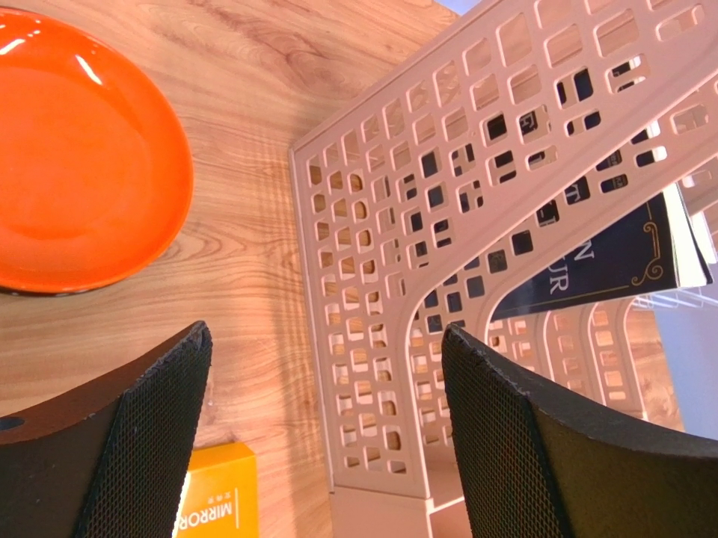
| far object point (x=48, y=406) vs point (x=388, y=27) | Point (x=388, y=27) |
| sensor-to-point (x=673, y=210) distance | 26.6 centimetres |
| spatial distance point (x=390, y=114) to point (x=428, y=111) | 3.3 centimetres |
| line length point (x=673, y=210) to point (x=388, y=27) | 35.6 centimetres |
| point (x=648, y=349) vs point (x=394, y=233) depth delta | 46.8 centimetres |
